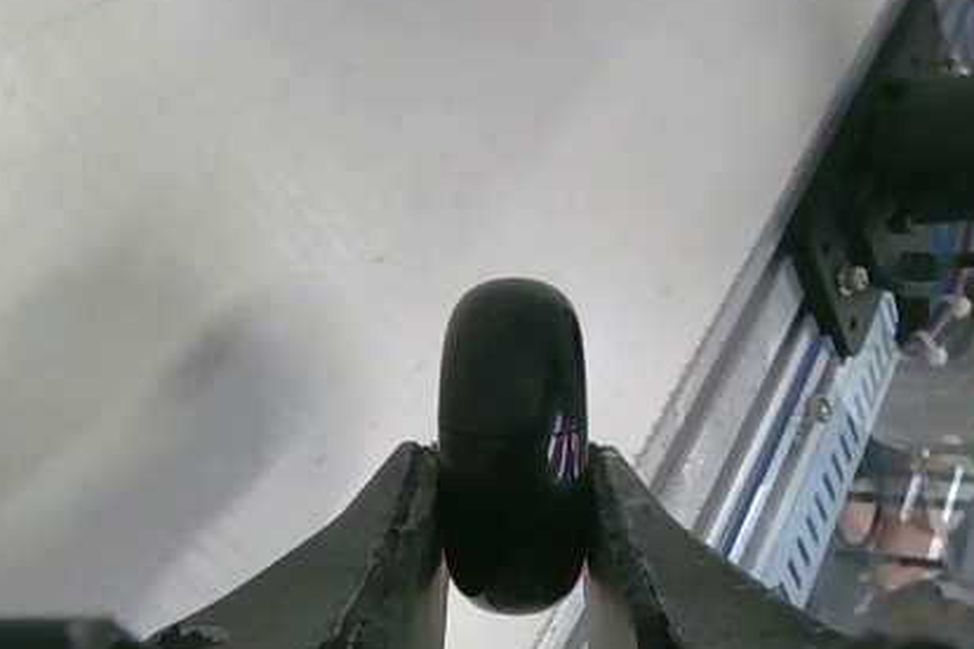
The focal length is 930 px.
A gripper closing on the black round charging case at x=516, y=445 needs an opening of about 2.0 centimetres.
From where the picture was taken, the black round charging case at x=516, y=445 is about 11.7 centimetres away.
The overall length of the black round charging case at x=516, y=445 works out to 4.6 centimetres.
